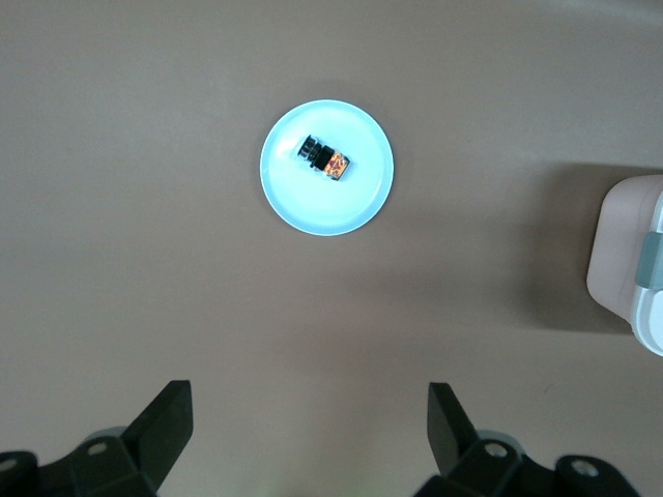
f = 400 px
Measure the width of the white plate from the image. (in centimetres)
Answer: Approximately 18.5 centimeters.
